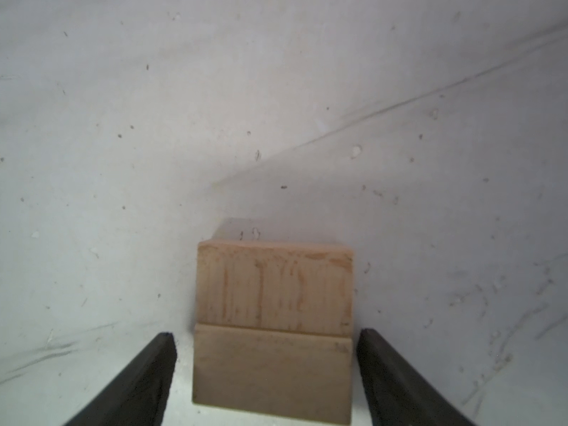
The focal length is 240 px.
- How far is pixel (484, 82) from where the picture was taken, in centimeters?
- approx. 10.1cm
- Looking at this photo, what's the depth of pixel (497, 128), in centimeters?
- approx. 10.0cm
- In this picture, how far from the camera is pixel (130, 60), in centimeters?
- approx. 10.9cm
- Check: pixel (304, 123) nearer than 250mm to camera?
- yes
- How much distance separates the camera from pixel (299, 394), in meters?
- approx. 0.091m
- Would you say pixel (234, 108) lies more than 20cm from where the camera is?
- no
